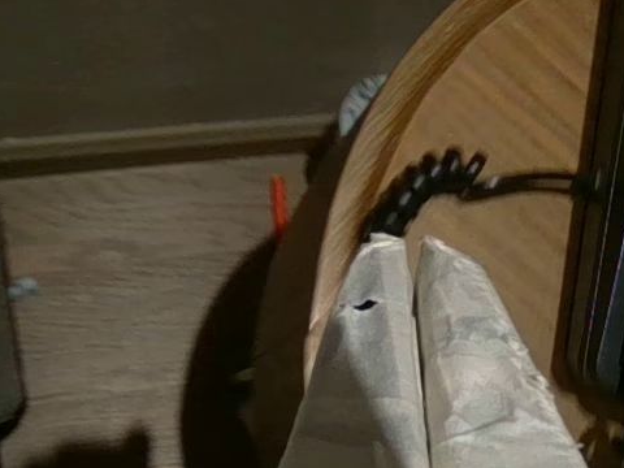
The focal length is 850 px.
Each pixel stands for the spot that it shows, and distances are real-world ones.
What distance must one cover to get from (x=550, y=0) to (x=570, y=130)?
5.3 cm

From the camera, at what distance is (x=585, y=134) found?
0.337 meters

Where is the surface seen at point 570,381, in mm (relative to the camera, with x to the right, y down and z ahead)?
(99, 56, 316)

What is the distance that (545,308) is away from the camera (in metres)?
0.323

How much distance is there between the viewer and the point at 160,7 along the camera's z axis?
591mm

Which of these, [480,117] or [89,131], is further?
[89,131]

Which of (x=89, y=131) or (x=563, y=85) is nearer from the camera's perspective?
(x=563, y=85)

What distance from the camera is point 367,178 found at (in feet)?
1.034

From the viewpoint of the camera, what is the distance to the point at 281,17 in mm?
635

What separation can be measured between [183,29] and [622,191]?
1.343ft

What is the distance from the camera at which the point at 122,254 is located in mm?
886

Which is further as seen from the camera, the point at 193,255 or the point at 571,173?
the point at 193,255

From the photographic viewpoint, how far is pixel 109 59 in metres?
0.662

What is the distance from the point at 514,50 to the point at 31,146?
58.4 cm

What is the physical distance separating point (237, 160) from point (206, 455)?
1.034 ft

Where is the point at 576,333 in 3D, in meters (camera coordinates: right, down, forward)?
(0.100, 0.037, 0.311)

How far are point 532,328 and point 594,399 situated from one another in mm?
36

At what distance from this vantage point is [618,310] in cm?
29.9

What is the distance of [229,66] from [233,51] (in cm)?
2.9

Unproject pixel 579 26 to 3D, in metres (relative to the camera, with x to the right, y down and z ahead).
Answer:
(0.108, -0.082, 0.343)

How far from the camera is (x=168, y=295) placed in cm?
89.1
